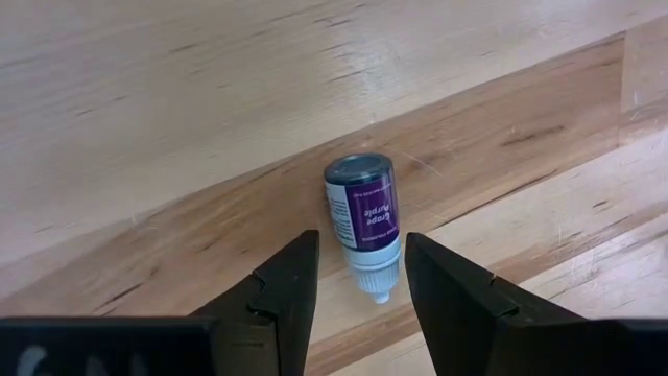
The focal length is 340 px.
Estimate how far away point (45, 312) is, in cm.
9.2
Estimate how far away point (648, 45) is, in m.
0.117
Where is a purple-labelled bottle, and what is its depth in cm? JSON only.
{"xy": [364, 221], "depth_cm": 9.3}
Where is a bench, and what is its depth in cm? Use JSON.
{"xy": [157, 94], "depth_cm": 8.0}
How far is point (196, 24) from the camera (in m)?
0.077
